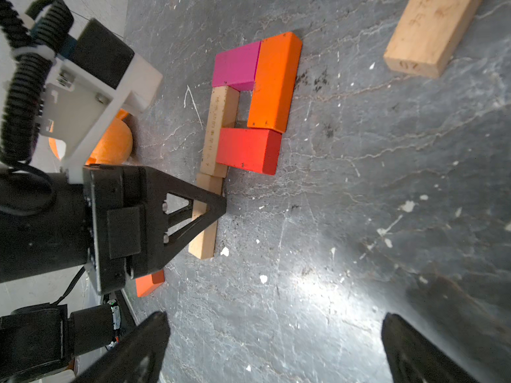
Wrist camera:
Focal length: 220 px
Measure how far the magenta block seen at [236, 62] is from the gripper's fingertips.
roughly 18.5 cm
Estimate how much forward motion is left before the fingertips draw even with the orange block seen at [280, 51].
roughly 11.7 cm
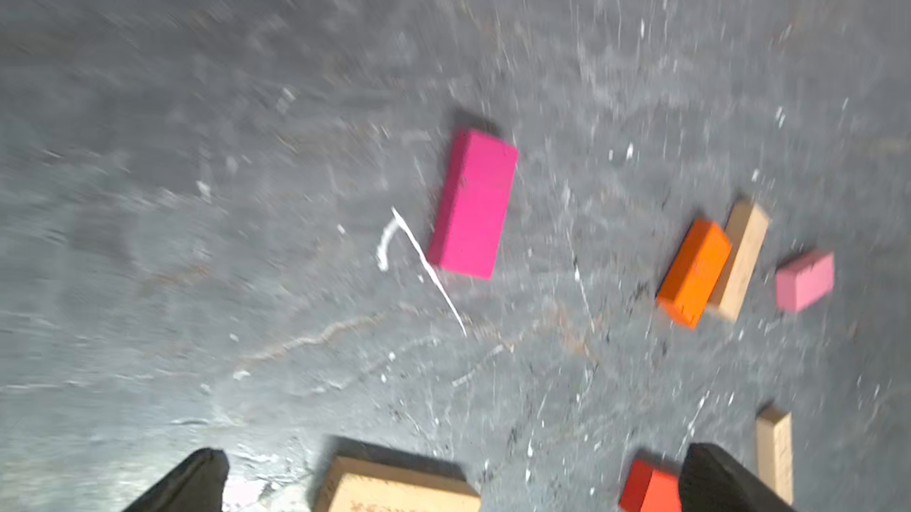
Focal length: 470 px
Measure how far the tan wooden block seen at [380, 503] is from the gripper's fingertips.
roughly 13.0 cm
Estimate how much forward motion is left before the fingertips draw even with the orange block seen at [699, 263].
roughly 19.4 cm
